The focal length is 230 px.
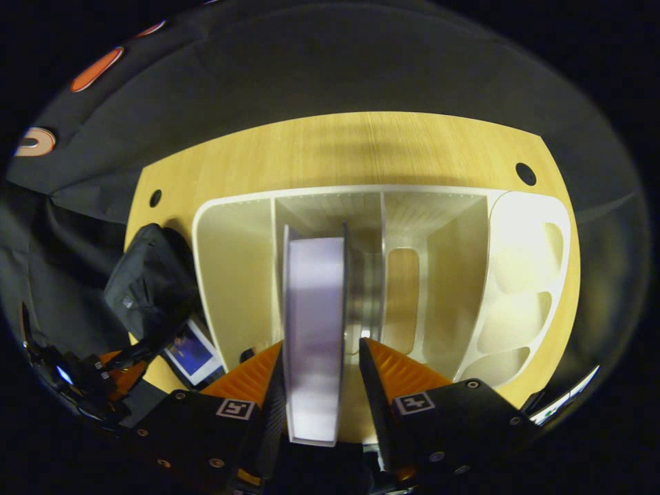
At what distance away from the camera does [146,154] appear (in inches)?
14.40

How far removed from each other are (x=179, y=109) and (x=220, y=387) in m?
0.44

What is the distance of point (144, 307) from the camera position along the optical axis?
31.0 cm

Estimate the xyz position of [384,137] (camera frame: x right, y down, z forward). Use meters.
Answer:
(0.101, -0.223, 0.342)

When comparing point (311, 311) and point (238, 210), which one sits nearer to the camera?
point (311, 311)

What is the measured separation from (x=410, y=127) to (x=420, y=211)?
0.28 meters

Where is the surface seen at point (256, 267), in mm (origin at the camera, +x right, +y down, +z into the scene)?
(-103, 31, 297)

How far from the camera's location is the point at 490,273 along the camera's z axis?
13.2 centimetres

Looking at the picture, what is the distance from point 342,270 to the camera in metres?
0.11

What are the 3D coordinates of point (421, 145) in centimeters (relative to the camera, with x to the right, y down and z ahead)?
(16.5, -20.4, 32.8)

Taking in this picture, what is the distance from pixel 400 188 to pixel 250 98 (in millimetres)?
328

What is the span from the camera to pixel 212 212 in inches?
6.97

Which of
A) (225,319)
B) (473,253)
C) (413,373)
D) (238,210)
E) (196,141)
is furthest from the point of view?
(196,141)

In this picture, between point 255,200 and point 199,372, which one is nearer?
point 255,200

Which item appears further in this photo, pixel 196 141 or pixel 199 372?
pixel 196 141

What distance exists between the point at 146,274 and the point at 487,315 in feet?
1.70

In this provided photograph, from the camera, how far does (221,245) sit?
0.22m

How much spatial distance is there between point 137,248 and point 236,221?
0.32 metres

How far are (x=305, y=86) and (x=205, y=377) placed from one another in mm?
606

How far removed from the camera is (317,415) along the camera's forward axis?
0.10 metres

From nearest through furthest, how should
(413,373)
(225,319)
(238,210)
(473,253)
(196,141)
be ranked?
1. (413,373)
2. (473,253)
3. (238,210)
4. (225,319)
5. (196,141)

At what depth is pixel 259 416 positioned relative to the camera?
5.9 centimetres

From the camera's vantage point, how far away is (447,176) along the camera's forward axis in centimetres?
31.6
